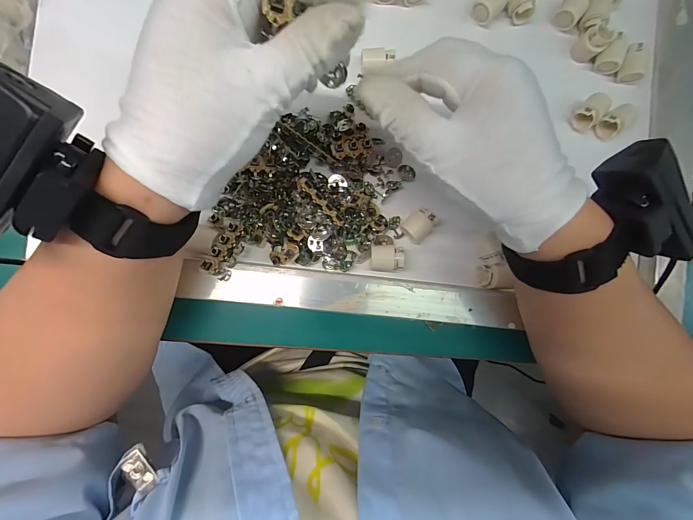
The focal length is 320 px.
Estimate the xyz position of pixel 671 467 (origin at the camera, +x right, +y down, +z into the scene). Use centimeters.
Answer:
(19.6, 12.5, 19.1)

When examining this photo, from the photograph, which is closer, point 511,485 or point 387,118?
point 387,118

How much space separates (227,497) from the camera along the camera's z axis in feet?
0.558

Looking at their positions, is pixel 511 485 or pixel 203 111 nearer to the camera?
pixel 203 111

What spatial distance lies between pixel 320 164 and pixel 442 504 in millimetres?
245

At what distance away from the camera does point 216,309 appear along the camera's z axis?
0.317 m

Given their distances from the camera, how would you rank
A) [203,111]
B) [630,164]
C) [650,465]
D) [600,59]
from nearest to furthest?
[203,111], [630,164], [650,465], [600,59]

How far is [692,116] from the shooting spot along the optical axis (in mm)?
275

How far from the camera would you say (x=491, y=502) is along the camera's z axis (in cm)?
17.9

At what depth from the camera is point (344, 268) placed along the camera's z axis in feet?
0.836

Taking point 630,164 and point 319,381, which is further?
point 319,381

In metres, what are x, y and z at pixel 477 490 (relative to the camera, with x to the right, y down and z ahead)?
(0.077, 0.136, 0.186)

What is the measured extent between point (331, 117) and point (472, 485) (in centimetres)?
27.2

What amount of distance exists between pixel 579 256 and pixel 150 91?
0.218m

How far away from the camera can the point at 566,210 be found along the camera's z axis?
162 mm

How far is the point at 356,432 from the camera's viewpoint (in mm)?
219

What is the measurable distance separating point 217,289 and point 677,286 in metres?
0.403

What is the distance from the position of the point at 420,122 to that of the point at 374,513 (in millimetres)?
204

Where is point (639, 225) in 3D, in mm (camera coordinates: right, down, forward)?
(156, -18, 168)

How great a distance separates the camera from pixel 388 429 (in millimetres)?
220

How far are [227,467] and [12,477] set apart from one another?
11.2 centimetres

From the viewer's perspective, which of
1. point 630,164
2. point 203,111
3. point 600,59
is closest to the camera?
point 203,111

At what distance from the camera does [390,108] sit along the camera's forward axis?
0.539 feet
